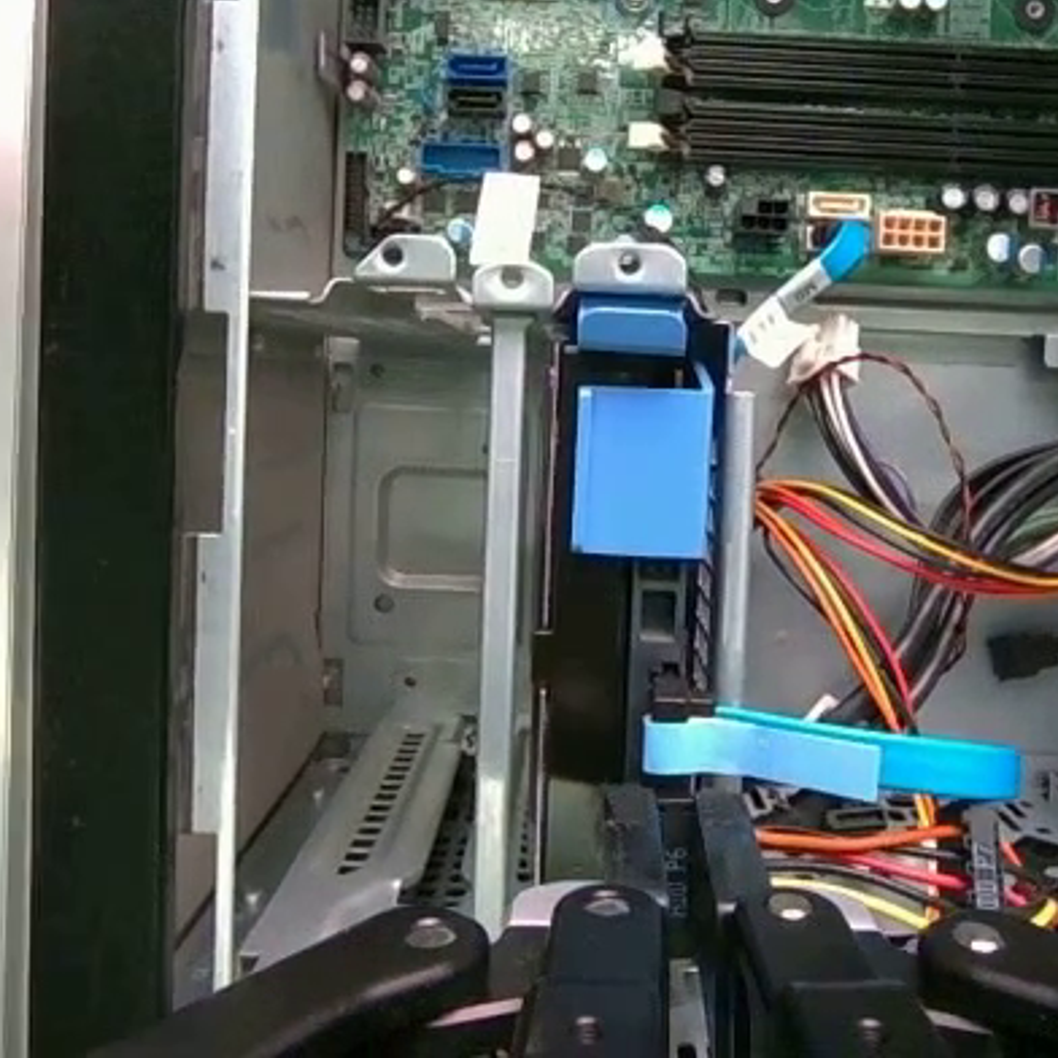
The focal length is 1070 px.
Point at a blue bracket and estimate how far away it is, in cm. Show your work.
Location: (757, 746)
Opposite edges: (646, 734), (1019, 781)
Apparent size = √((1019 - 646)² + (781 - 734)²) = 376 px
True size ≈ 5.9 cm
Depth = focal length · true size / apparent size = 1070 · 5.9 / 376 = 16.8 cm
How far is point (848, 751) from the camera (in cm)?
15.4
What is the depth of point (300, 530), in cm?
28.8
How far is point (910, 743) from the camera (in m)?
0.158
